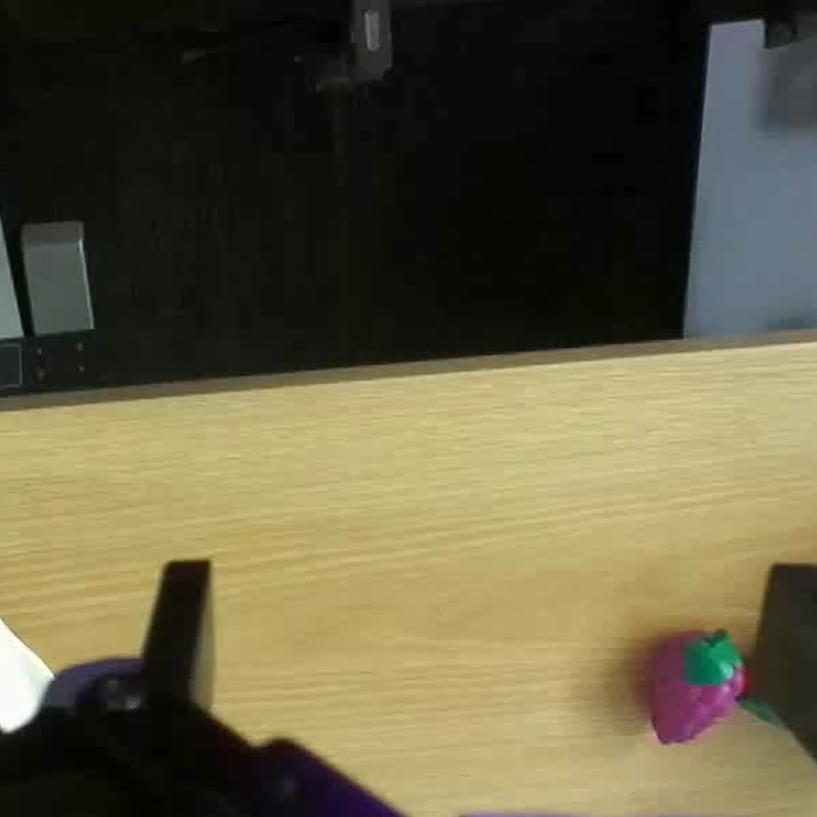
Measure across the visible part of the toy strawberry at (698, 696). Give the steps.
Real size ≈ 6.0 cm
Endpoints: (698, 632), (698, 735)
Apparent size = 735 - 632 = 103 px
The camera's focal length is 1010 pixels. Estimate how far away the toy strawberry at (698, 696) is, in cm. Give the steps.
Distance from the camera = focal length · real size / apparent size = 1010 · 6.0 / 103 = 58.8 cm
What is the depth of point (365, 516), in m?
0.547
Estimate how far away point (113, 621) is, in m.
0.556
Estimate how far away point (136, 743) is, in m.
0.107
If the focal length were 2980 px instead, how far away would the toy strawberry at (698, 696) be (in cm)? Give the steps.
Distance from the camera = focal length · real size / apparent size = 2980 · 6.0 / 103 = 173.6 cm
